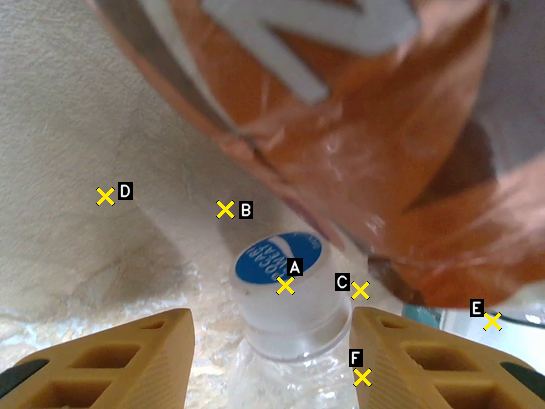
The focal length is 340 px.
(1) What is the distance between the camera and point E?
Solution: Point E sits 0.092 m from the camera.
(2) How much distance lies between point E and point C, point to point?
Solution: In the real scene, point E and point C are separated by 0.060 m, point to point.
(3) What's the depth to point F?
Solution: In this image, the depth of point F is roughly 0.084 m.
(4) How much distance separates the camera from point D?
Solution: Measured from the camera, point D is 0.079 m away.
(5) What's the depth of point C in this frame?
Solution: The distance between the lens and point C is 0.148 m.
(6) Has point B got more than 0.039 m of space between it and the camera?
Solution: Yes.
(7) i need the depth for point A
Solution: Point A has a depth from the camera of 0.079 m.
